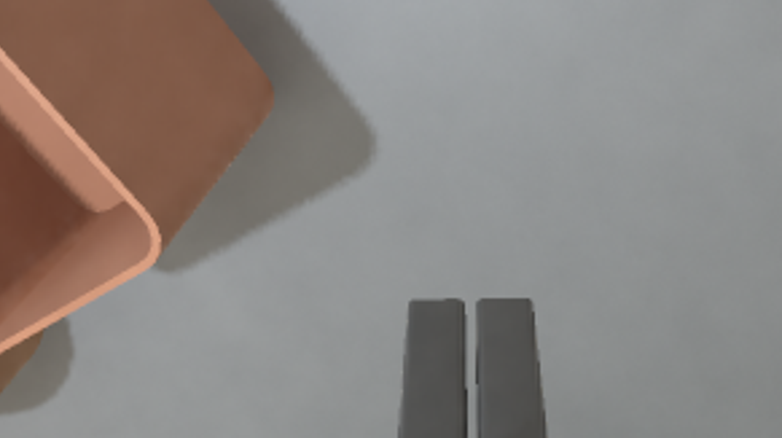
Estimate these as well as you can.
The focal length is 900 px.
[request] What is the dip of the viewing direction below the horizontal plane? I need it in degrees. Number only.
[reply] 55
